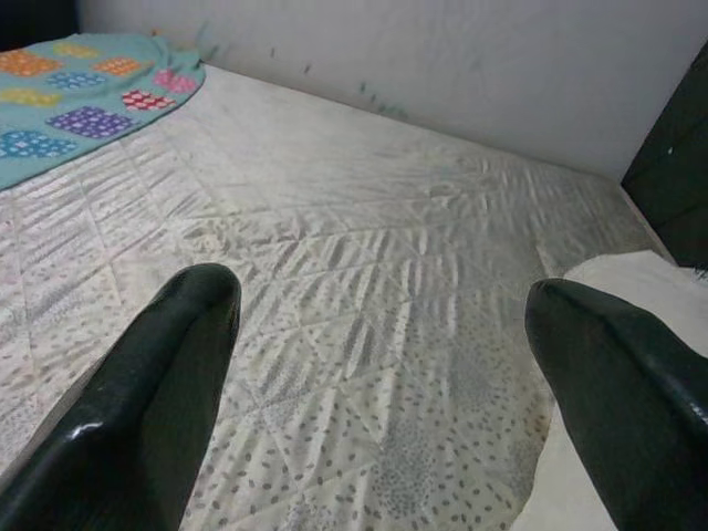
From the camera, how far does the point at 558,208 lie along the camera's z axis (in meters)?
1.096

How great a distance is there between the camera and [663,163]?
114.1cm

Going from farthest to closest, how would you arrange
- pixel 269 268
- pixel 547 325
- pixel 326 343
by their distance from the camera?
pixel 269 268, pixel 326 343, pixel 547 325

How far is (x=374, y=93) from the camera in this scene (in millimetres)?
1367

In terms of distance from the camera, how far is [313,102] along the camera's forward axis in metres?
1.321

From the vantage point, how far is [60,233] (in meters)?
0.631

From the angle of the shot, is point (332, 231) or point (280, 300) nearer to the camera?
point (280, 300)

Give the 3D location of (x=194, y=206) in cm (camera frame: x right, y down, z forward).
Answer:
(-28.0, -9.7, 75.6)

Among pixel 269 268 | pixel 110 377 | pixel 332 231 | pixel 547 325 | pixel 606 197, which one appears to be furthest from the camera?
pixel 606 197

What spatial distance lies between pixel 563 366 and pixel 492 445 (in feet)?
1.564

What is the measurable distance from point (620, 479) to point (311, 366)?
1.598 feet

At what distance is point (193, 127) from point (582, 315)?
1.059 metres

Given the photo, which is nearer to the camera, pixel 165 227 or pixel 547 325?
pixel 547 325

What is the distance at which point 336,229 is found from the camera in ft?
2.619

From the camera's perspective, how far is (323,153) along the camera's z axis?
41.36 inches

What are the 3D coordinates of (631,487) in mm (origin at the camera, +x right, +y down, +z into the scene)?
(41, 34, 68)

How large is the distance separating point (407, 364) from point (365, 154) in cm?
65.7

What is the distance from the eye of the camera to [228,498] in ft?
1.313

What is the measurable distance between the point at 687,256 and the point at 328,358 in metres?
0.846

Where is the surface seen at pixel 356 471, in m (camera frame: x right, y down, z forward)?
(-0.004, 0.206, 0.447)

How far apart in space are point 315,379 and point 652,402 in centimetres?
48.6

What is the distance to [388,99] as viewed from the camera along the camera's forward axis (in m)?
1.366

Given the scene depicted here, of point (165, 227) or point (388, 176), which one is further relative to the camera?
point (388, 176)
